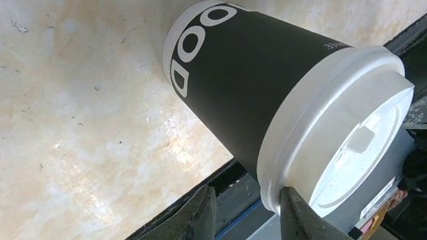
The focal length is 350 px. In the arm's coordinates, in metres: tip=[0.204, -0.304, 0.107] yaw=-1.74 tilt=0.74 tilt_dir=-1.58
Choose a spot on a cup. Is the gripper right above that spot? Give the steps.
Cup: pixel (253, 75)
Where the gripper would land: (132, 93)
Error right in the image ~ 0.025 m
Error up in the image ~ 0.036 m
Image right, in the arm's axes = (cos(yaw), sin(yaw)) = (cos(-1.74), sin(-1.74)) = (-0.168, -0.986)
Image up, in the arm's axes = (-sin(yaw), cos(yaw)) = (0.986, -0.168)
Move = error right * image right + error up * image up = 0.025 * (-0.168, -0.986) + 0.036 * (0.986, -0.168) = (0.031, -0.031) m
Goal = tip + move = (0.204, -0.304) + (0.031, -0.031) = (0.235, -0.335) m
Length of the move = sqrt(0.031**2 + (-0.031)**2) = 0.044 m
Lined up (within 0.02 m)? 0.044 >= 0.02, so no
